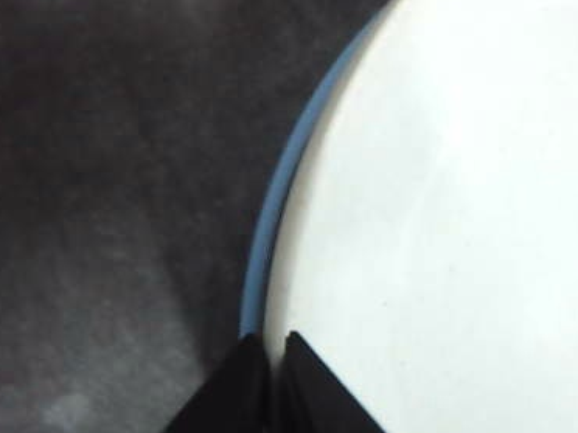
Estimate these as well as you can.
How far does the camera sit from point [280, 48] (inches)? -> Roughly 6.8 in.
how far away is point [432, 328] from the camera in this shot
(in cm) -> Roughly 15.7 cm.
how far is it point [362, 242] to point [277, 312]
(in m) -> Roughly 0.032 m.
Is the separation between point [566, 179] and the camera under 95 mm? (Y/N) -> N.
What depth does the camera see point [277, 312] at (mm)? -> Roughly 119 mm.
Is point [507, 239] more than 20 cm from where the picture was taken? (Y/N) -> N.
